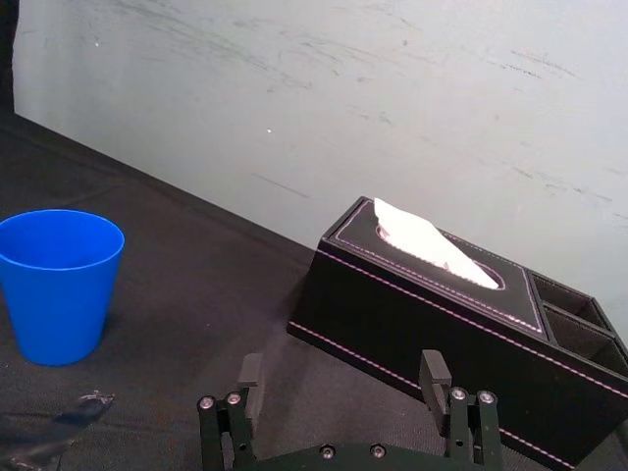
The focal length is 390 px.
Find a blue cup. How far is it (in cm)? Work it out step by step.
Location: (60, 254)
Endpoints: (62, 210), (62, 364)
Size in pixels = 364 − 210 = 154 px
Physical size ≈ 9.4 cm
Depth = focal length × physical size / size in pixels = 390 × 9.4 / 154 = 23.8 cm
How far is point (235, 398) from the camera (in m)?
0.151
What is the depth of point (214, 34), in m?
0.667
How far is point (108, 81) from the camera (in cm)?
77.2
